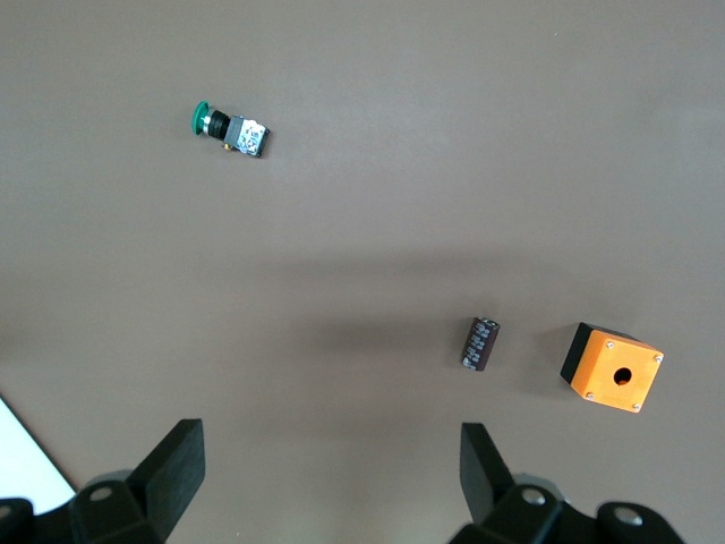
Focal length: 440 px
the surface at (170, 168) camera range (centimetres): 51.7
the surface at (84, 304) camera range (centimetres): 55.1
the surface at (612, 39) camera distance (centimetres): 49.0
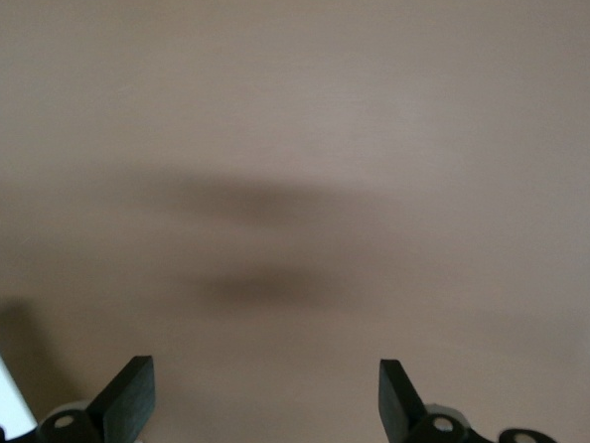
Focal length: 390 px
the surface at (17, 11) camera range (centimetres): 30.7
the surface at (399, 221) camera range (centimetres): 33.0
the surface at (486, 283) camera distance (centimetres): 33.8
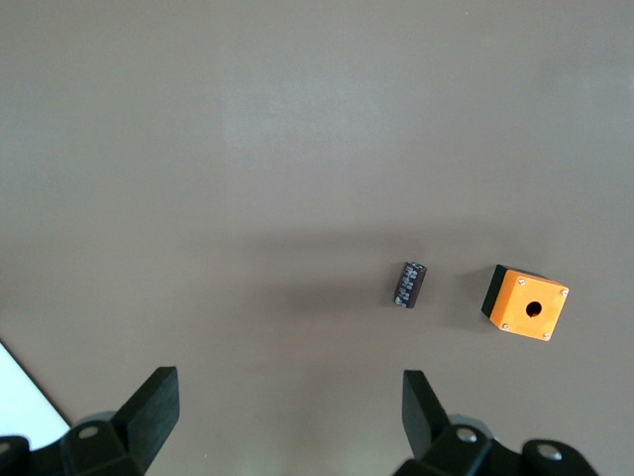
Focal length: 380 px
the surface at (78, 63) camera range (centimetres): 50.7
the surface at (493, 176) camera range (centimetres): 53.5
the surface at (293, 390) camera distance (centimetres): 60.4
